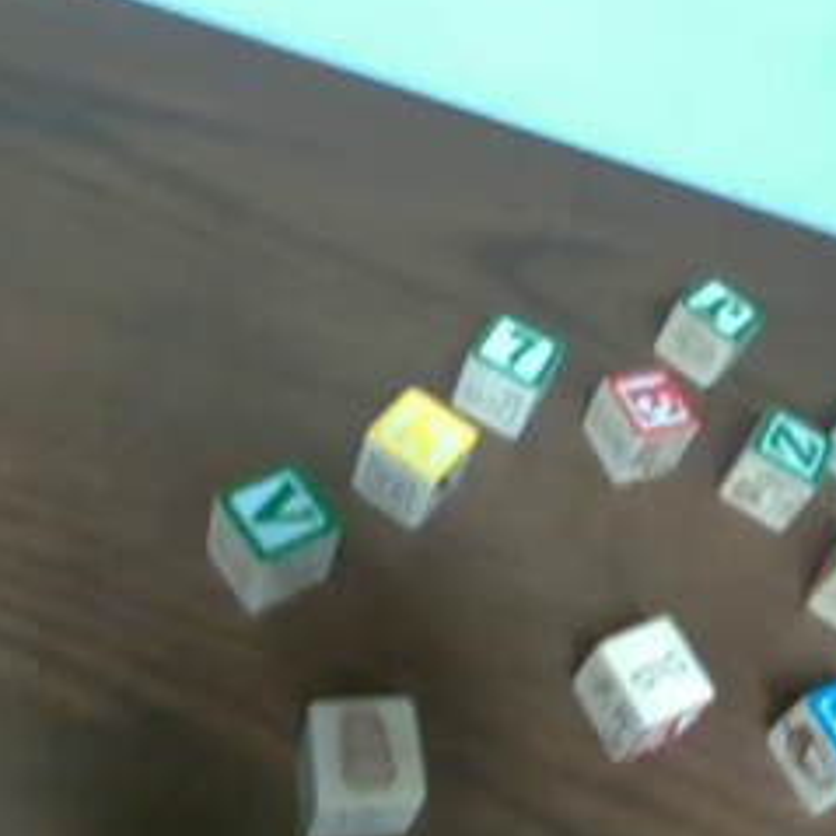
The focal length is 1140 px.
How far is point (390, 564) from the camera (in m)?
0.394
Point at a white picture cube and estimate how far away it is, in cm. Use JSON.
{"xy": [358, 739], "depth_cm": 31.8}
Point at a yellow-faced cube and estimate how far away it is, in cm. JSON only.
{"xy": [421, 438], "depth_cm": 39.3}
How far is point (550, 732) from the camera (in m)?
0.369
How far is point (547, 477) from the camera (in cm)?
43.7
